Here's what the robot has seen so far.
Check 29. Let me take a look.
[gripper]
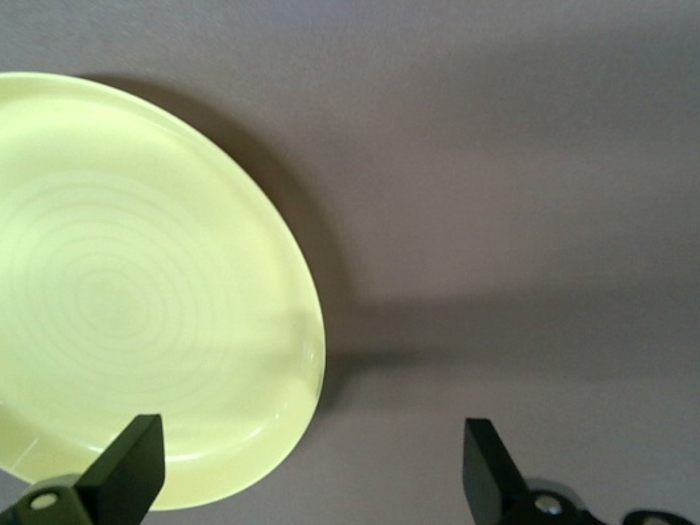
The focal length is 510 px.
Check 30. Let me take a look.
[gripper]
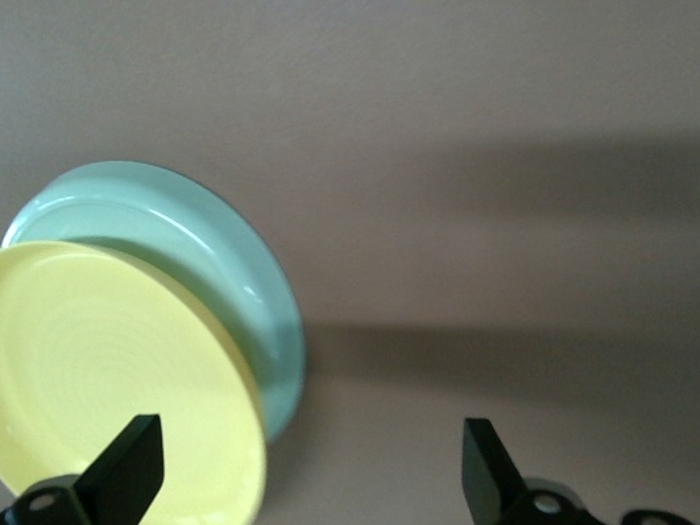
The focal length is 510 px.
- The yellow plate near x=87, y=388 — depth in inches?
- 10.9 inches
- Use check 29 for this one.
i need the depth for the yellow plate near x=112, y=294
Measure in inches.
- 8.0 inches
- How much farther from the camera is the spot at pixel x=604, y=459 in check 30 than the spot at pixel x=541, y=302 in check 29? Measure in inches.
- 1.7 inches
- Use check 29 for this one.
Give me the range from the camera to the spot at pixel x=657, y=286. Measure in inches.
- 7.0 inches
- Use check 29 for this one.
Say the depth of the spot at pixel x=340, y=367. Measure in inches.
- 8.1 inches
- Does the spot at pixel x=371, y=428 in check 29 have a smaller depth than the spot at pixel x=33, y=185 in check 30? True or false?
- True
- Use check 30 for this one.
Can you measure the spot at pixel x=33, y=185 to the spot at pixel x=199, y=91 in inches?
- 4.4 inches
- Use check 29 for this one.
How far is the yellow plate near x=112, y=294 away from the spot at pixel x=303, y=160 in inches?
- 3.8 inches
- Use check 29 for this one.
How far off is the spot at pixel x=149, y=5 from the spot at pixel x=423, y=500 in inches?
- 8.8 inches
